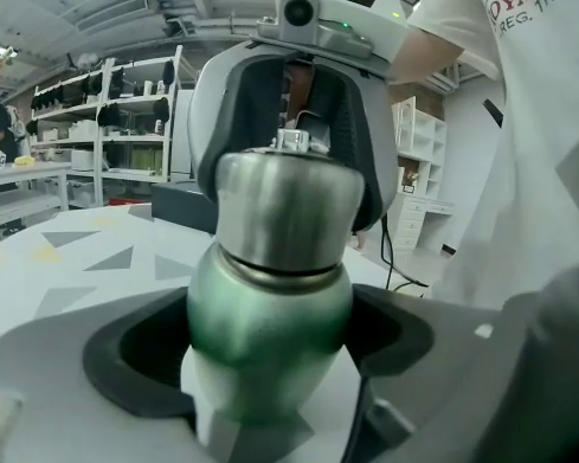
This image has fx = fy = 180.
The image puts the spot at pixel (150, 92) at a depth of 1.17 meters.
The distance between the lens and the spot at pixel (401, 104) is 1.83 meters.
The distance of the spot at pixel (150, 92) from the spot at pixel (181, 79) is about 0.53 meters.
